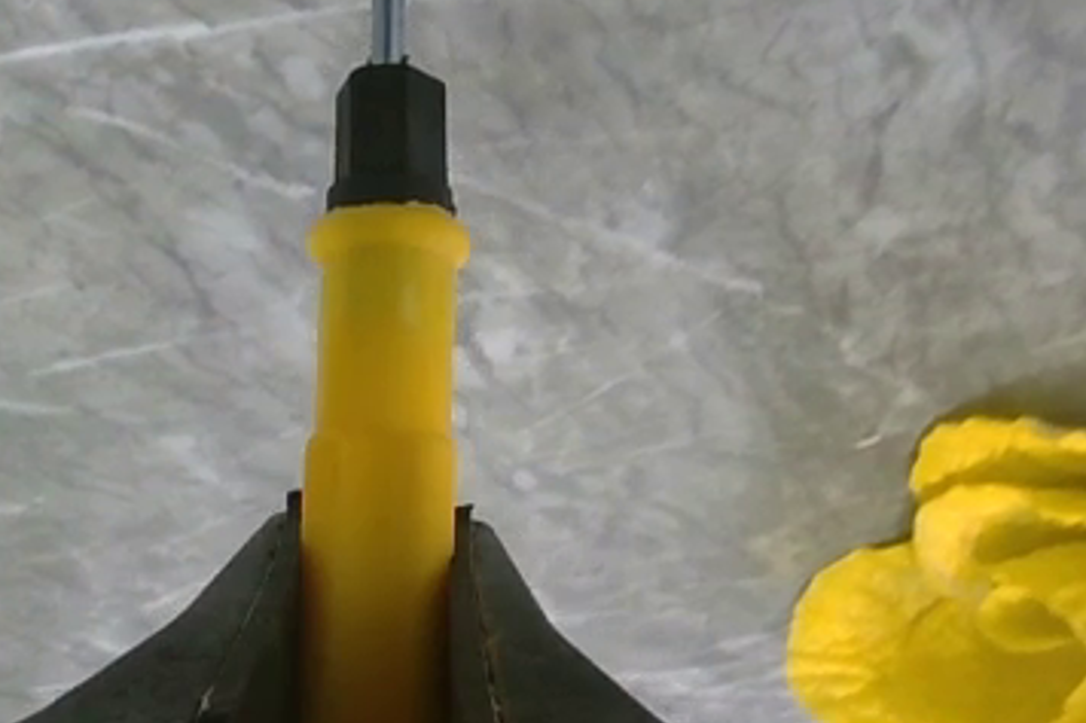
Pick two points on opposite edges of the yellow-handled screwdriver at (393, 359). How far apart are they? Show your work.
Actual size: about 1.4 cm
Opposite edges: (320, 357), (451, 362)
Apparent size = sqrt((451 - 320)^2 + (362 - 357)^2) = 131 px
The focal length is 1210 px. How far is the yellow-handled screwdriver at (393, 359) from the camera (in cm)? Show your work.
Depth = focal length * actual size / apparent size = 1210 * 1.4 / 131 = 12.9 cm
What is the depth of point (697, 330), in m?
0.276
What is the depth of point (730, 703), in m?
0.467
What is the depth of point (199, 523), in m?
0.308
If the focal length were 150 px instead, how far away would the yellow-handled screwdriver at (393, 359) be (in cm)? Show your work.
Depth = focal length * actual size / apparent size = 150 * 1.4 / 131 = 1.6 cm
